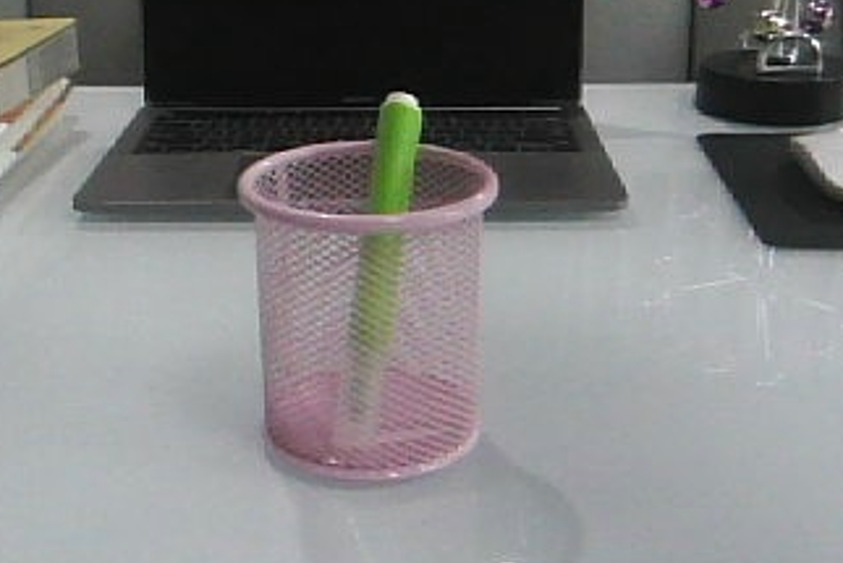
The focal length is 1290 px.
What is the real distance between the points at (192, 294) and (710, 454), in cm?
26.0
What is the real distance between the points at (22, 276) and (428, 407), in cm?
27.0
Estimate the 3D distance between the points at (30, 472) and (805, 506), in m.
0.270
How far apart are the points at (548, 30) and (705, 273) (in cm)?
31.2
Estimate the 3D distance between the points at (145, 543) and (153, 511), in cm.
1.9
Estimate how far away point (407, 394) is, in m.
0.437
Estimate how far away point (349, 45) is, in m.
0.878
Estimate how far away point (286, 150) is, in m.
0.473
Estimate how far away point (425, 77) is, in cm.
88.1
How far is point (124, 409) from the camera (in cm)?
50.1
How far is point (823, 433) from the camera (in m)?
0.475
